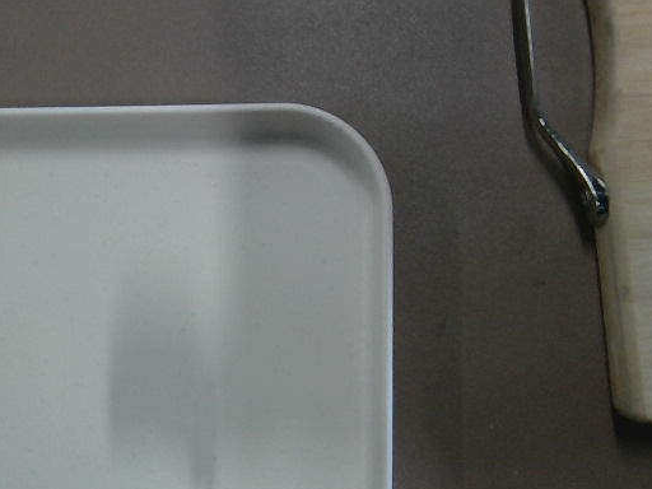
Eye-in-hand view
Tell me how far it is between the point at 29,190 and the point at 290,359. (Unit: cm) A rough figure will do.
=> 10
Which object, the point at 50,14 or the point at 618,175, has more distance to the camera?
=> point at 50,14
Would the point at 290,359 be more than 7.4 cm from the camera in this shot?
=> yes
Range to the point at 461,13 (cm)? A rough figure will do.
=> 19
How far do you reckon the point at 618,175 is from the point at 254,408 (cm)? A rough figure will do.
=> 13
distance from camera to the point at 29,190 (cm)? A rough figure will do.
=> 19
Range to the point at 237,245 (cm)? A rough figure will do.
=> 19
